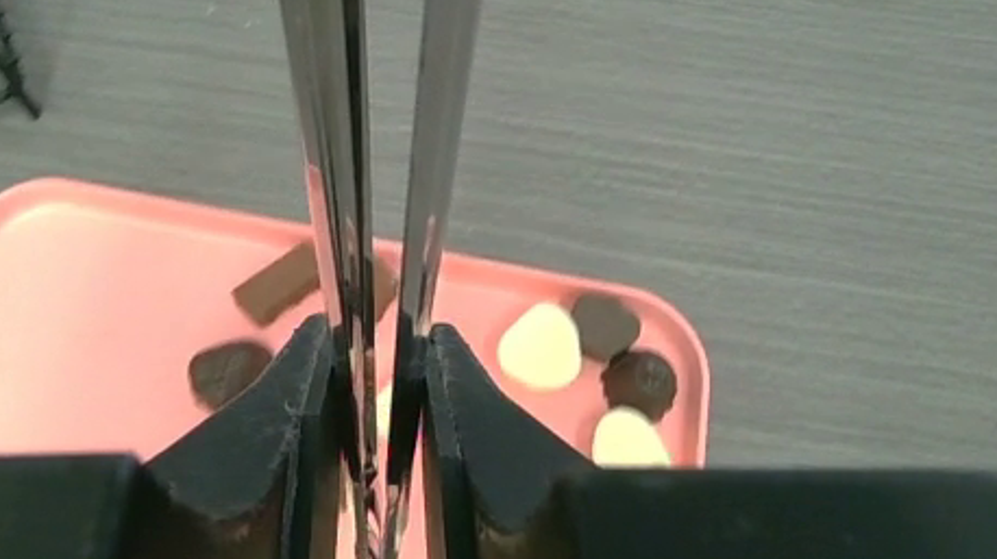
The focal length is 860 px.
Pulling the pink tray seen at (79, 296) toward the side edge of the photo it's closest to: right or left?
Left.

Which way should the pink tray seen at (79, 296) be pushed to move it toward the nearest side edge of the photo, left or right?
Left.

